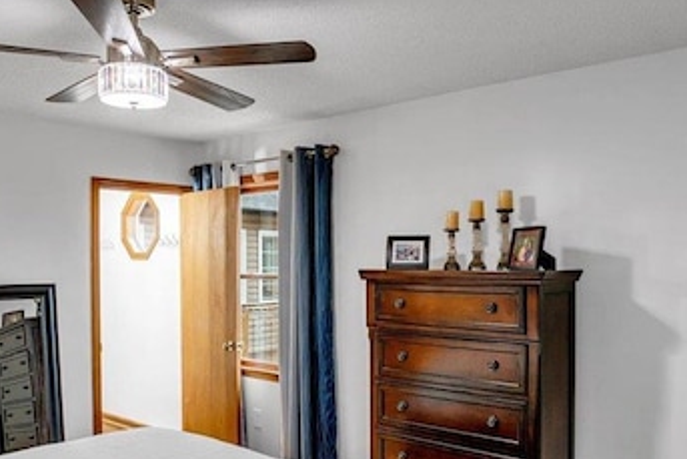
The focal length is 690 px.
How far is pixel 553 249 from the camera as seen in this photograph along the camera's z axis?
11.3 feet

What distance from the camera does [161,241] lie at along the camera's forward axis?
20.2ft

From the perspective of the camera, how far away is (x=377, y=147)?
4.28 m

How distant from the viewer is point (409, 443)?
337 cm

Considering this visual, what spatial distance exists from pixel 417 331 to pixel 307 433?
1.45 meters

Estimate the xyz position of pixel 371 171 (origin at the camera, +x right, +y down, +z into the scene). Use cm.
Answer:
(18, -36, 431)

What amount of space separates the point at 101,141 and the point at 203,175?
759mm

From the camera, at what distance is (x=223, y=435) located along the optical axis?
476 cm

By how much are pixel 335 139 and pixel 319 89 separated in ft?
2.49

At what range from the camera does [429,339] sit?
10.9 ft

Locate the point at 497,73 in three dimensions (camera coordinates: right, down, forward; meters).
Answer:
(0.78, -0.78, 3.48)

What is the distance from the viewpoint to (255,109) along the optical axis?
4.28m

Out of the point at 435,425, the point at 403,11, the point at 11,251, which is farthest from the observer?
the point at 11,251

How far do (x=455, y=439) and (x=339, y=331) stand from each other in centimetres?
140

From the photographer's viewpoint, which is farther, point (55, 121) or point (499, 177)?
point (55, 121)

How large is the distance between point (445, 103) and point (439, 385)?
5.29 feet

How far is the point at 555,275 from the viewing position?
305 centimetres

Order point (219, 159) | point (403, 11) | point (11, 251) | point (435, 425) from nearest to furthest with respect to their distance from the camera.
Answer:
1. point (403, 11)
2. point (435, 425)
3. point (11, 251)
4. point (219, 159)

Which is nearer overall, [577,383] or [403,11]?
[403,11]

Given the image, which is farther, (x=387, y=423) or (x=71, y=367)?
(x=71, y=367)

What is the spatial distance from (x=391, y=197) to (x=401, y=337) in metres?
1.05

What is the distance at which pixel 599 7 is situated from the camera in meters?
2.57

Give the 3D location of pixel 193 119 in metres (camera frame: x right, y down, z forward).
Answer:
(-0.97, -0.71, 4.54)
